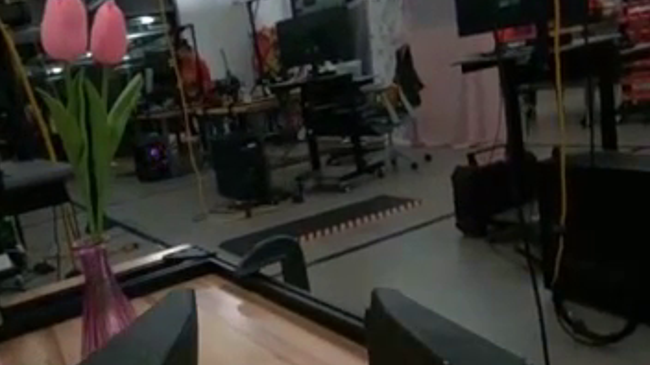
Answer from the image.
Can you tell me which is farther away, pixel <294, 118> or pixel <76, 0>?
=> Pixel <294, 118>.
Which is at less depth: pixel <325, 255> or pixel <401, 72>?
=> Pixel <325, 255>.
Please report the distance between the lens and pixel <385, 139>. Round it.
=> 528 centimeters.
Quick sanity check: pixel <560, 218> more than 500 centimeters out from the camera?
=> No.
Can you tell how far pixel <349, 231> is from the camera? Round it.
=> 369 centimeters.
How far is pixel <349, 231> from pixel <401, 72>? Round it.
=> 187 centimeters.
